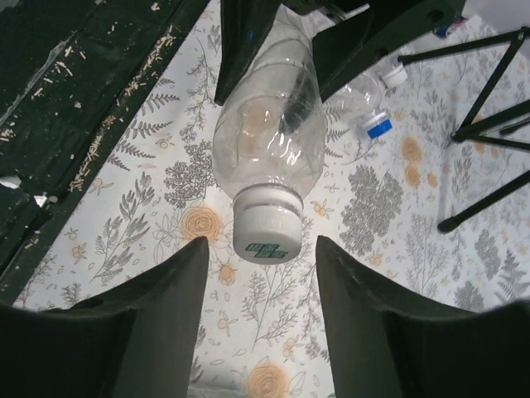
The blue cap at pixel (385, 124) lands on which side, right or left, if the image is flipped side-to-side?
left

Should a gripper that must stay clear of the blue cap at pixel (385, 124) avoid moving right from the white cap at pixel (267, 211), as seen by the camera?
yes

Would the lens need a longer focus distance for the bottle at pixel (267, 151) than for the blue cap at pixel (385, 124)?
no

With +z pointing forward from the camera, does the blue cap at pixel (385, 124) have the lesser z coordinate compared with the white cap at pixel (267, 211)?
no

